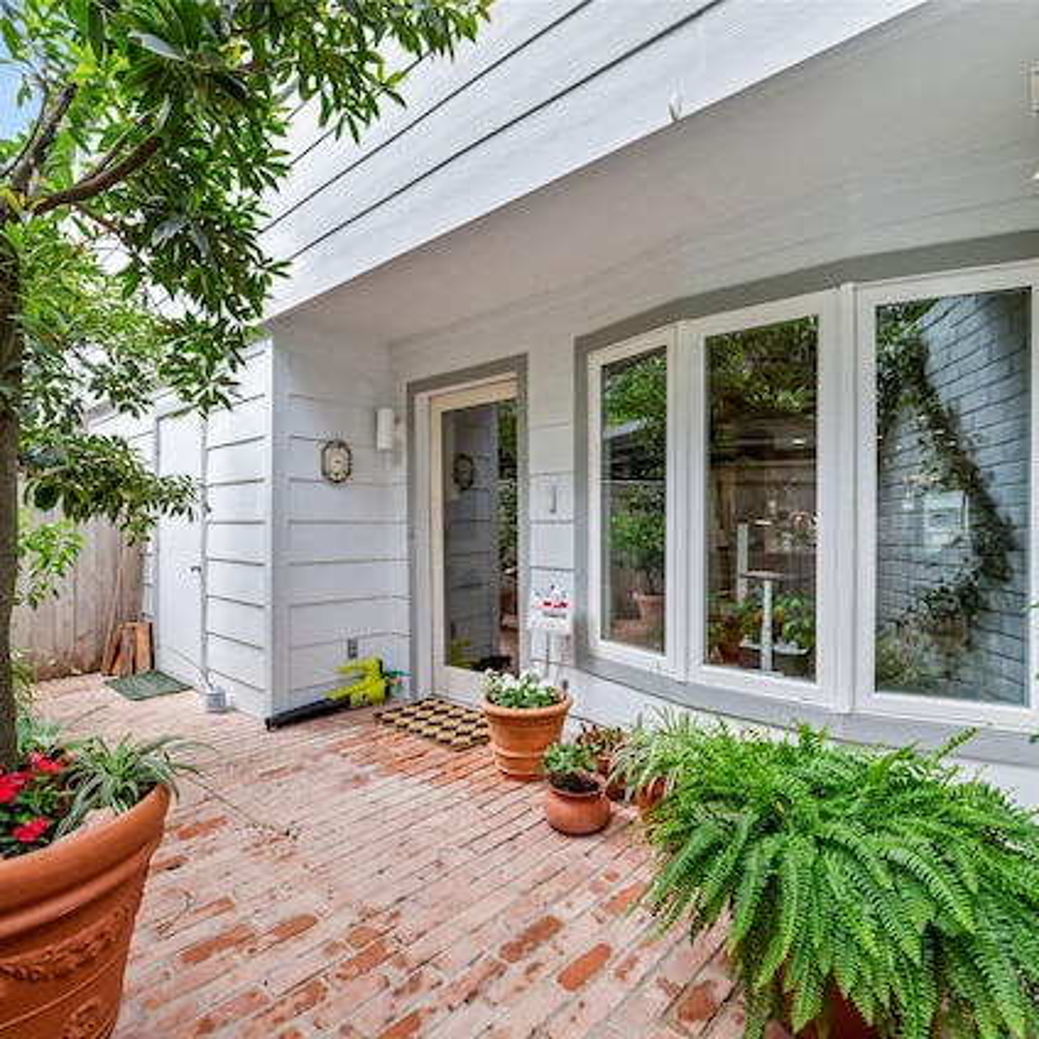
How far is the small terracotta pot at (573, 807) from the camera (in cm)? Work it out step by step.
Edge pixels: (543, 810), (612, 810)
Real size: about 27.2 cm
Size in the image = 612 - 543 = 69 px
Focal length: about 600 px
Depth = focal length * real size / size in the image = 600 * 27.2 / 69 = 236.5 cm
